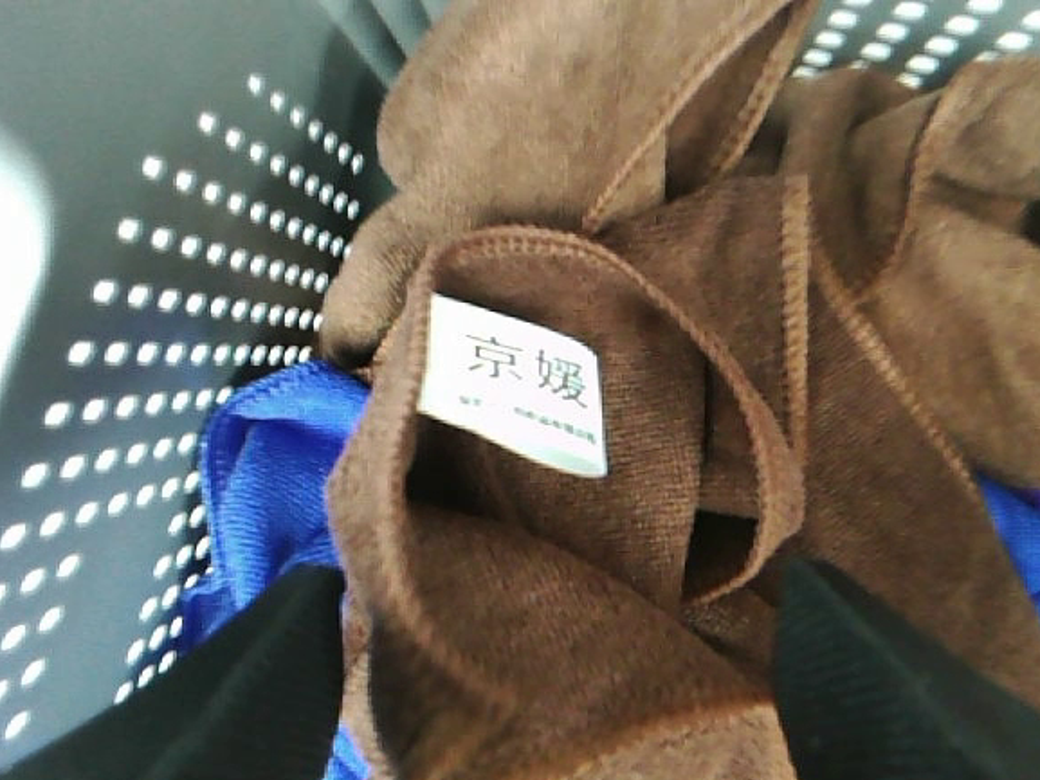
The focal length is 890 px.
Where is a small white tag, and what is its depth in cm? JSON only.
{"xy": [509, 379], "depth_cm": 14.1}
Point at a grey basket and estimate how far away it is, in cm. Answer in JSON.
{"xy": [181, 166], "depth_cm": 14.5}
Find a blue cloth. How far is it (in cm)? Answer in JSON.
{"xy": [273, 445], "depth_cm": 19.7}
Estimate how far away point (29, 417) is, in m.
0.132
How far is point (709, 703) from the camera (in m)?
0.141
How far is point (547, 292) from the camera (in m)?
0.157
